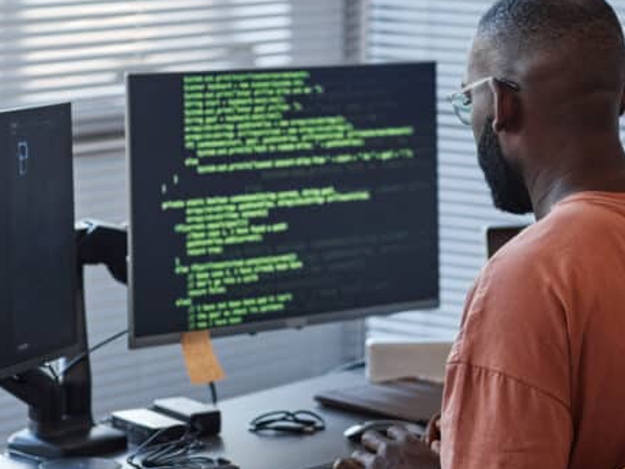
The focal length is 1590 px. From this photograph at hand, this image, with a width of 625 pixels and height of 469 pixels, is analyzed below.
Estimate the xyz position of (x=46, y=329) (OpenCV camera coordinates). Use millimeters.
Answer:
(-403, 144, 2417)

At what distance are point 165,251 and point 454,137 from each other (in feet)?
4.44

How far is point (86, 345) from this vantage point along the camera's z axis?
100 inches

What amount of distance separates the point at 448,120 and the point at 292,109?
1136mm

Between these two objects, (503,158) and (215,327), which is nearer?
(503,158)

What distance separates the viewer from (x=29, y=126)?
2.34 meters

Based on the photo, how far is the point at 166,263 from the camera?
2.56 m

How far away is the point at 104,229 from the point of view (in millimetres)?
2578

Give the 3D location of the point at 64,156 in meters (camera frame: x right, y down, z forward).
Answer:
(-0.38, -0.12, 2.42)

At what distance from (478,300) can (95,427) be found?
0.90 metres

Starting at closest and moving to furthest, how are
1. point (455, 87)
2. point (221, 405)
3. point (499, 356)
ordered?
point (499, 356) → point (221, 405) → point (455, 87)

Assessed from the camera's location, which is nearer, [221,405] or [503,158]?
[503,158]

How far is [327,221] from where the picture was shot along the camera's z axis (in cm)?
273

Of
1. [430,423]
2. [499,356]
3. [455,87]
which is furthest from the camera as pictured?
[455,87]

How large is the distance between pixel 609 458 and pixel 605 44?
52cm

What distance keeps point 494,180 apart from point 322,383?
863 mm

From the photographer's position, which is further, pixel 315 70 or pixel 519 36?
pixel 315 70

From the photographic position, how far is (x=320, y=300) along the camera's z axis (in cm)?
274

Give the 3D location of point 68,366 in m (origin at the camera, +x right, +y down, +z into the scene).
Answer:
(-0.39, 0.21, 2.55)

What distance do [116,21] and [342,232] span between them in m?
0.94

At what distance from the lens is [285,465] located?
7.93 ft

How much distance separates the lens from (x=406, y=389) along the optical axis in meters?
2.79

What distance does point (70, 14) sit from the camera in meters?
3.33
